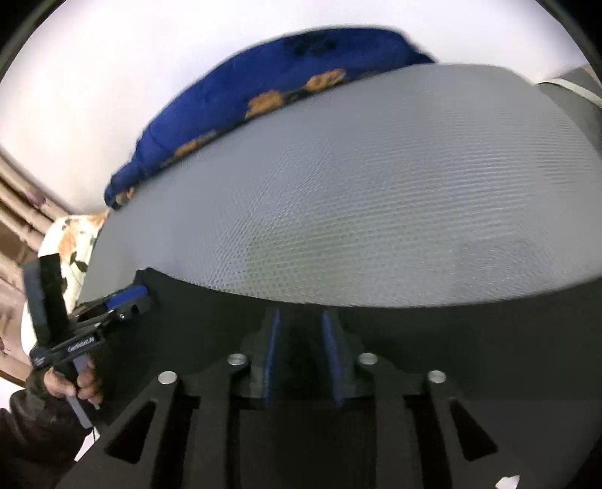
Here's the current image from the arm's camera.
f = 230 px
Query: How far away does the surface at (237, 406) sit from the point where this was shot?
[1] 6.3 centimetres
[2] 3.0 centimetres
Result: 1
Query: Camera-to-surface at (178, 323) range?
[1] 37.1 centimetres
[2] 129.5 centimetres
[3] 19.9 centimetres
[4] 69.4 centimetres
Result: 3
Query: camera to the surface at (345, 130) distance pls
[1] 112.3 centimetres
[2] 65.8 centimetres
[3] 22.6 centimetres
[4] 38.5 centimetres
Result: 3
